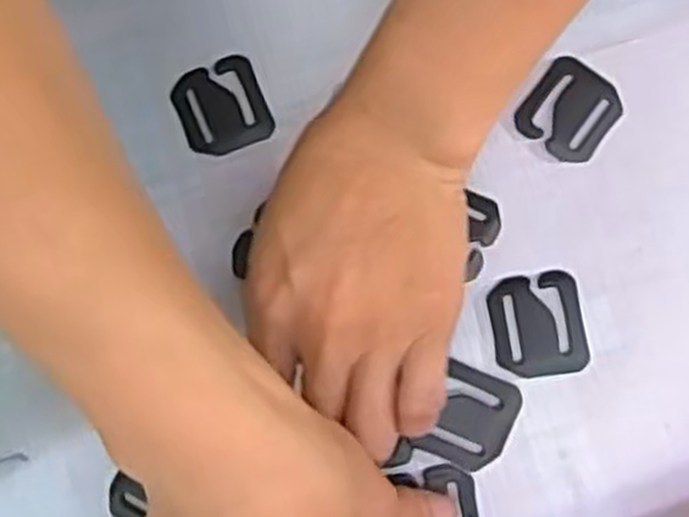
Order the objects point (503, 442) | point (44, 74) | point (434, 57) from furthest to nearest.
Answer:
point (503, 442) > point (434, 57) > point (44, 74)

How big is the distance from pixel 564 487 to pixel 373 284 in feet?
0.378

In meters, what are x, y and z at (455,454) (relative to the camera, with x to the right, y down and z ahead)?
(0.042, 0.072, 0.348)

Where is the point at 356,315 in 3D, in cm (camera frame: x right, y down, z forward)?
(0.4, 1.8, 29.4)

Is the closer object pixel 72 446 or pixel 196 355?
pixel 196 355

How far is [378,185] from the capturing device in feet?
0.966

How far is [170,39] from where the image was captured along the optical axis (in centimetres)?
39.3

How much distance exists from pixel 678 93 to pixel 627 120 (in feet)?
0.082

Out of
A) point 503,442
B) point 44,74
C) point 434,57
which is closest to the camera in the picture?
point 44,74

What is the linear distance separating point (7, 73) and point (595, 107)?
0.224 meters

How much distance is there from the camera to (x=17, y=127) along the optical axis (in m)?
0.230

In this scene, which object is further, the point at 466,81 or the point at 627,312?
the point at 627,312

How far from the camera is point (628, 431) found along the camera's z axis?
341 mm

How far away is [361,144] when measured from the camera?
29.5 cm

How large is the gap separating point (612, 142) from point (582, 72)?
3.2 cm

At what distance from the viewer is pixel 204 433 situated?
0.816 feet

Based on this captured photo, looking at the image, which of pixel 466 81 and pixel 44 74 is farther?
pixel 466 81

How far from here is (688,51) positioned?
0.363m

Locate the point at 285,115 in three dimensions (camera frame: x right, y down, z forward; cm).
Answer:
(-2.3, -5.9, 38.0)

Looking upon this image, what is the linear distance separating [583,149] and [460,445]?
4.91 inches

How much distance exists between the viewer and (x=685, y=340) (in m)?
0.341

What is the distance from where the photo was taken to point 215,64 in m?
0.388

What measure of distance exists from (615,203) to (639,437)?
9.0cm
